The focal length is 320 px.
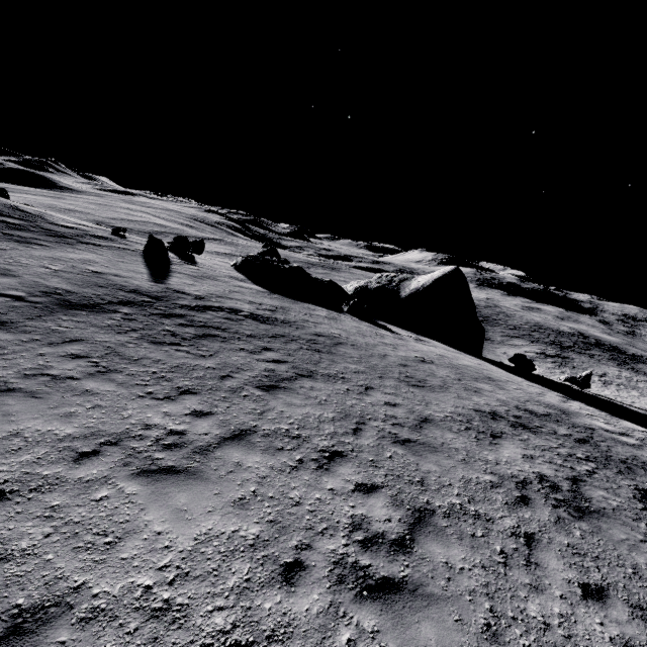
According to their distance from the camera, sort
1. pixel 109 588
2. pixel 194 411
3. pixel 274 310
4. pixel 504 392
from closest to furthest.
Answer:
pixel 109 588 < pixel 194 411 < pixel 504 392 < pixel 274 310

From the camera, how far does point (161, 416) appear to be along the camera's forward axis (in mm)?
7293

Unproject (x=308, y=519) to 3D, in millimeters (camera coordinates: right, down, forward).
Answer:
(-255, 3401, 5625)

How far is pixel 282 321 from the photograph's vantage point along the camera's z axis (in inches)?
627

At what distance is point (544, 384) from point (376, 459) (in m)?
17.4

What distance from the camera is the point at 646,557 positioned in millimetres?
6645

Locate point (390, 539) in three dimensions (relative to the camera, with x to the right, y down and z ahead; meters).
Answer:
(1.17, 3.75, 5.62)

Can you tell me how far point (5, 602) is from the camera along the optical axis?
361cm

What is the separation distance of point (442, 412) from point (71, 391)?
408 inches

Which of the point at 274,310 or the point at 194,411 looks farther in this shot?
the point at 274,310

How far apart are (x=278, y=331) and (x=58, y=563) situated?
35.7 ft

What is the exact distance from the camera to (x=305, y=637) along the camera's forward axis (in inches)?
156

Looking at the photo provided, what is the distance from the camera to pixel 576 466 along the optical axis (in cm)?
958

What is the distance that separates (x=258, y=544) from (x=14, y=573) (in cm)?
294

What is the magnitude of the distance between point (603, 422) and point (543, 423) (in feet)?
16.7

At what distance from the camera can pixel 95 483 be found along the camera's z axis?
529 centimetres

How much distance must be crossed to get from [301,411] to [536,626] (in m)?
5.86

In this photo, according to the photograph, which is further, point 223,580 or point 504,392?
point 504,392

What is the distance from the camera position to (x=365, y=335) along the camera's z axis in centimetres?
1755

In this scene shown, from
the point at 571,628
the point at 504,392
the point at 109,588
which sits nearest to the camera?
the point at 109,588

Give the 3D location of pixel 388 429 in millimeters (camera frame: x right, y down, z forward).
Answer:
(1812, 2937, 8992)

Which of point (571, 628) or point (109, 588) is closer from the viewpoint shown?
point (109, 588)

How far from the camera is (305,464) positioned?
6.90 meters
